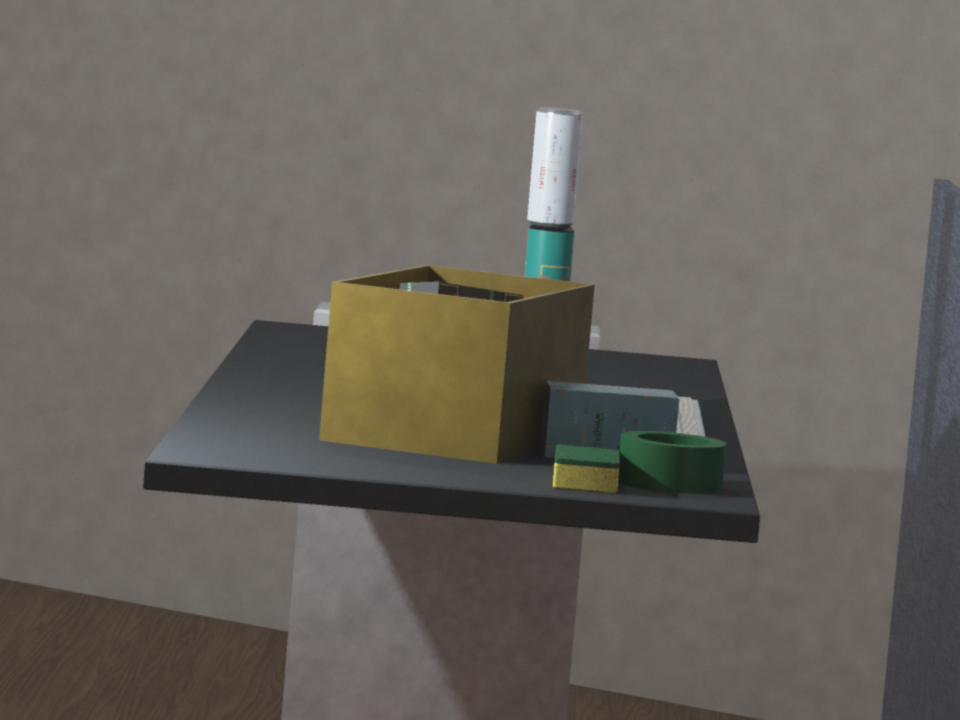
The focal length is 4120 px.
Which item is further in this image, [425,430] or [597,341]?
[597,341]

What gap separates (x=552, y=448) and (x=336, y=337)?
0.260 metres

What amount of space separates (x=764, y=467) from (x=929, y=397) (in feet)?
8.368

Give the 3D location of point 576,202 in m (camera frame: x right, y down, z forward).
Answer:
(0.186, -0.304, 7.953)

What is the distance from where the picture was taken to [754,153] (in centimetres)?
777.0

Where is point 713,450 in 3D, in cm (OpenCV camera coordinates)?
(24.0, 9.3, 423.6)

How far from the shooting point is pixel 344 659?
19.152 ft

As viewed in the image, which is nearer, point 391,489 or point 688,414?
point 391,489

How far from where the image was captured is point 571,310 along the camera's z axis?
14.821 feet

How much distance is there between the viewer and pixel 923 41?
7595mm

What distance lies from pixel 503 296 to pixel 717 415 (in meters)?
0.482

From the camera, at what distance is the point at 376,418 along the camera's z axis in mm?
4366

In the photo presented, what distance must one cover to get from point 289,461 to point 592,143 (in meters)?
3.774

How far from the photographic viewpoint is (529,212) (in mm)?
4722

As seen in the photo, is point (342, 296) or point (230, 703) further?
point (230, 703)

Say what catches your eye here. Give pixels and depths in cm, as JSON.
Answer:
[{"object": "box", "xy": [602, 414], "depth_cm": 440.2}, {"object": "can", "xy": [555, 167], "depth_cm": 469.8}]

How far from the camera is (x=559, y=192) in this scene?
4702 mm

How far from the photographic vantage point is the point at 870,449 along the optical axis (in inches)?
302.97
